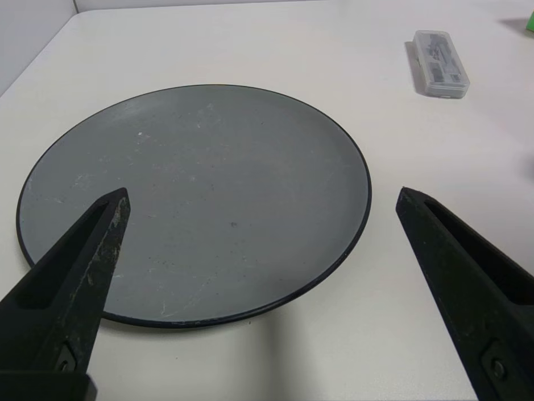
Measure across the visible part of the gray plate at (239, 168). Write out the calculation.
True size ≈ 21.3 cm
Edge pixels: (17, 231), (369, 181)
Size in pixels = √((369 − 17)² + (231 − 181)²) = 356 px
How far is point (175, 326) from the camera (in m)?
0.177
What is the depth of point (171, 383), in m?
0.172
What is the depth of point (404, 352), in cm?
17.6
